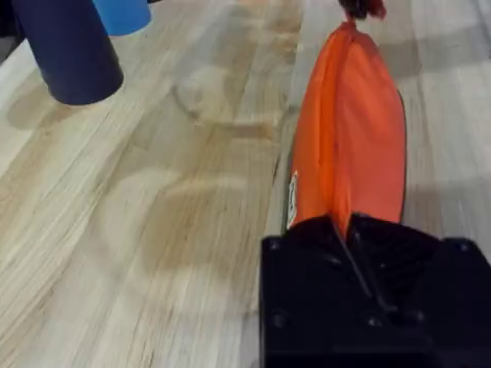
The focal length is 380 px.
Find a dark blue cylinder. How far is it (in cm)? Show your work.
Pixel: (62, 25)
Opposite edges: (36, 59), (104, 30)
Span in pixels = sqrt((104 - 36)**2 + (59 - 30)**2) = 74 px
Real span ~ 6.6 cm
Depth = focal length * real span / span in pixels = 380 * 6.6 / 74 = 33.9 cm
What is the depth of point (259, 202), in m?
0.308
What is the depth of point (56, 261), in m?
0.277
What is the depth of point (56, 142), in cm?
34.7
